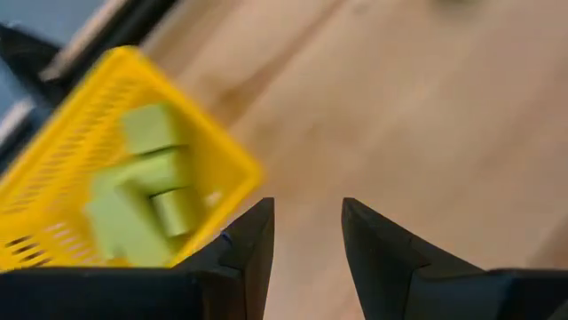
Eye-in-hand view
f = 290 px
[request] Sideways adjustment for the yellow bin at <53, 204> (millimetres)?
[reply] Left 184 mm.
[request] How much reach is still needed along the approach axis to get level with the yellow bin at <53, 204> (millimetres)?
[reply] 91 mm.
